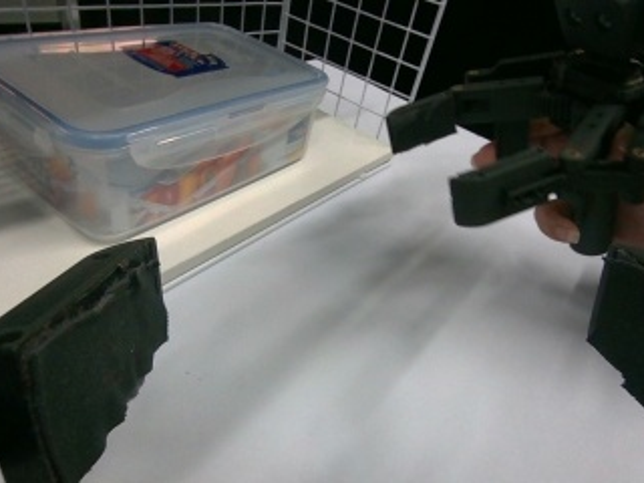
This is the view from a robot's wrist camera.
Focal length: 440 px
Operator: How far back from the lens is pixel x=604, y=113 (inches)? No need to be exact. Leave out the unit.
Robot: 7
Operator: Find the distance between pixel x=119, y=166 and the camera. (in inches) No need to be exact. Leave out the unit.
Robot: 8
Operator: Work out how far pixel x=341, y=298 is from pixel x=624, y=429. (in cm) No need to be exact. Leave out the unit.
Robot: 17
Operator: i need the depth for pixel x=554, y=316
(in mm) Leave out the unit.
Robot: 290
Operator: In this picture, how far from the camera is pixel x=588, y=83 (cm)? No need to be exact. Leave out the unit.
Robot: 20
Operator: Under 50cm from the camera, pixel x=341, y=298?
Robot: yep
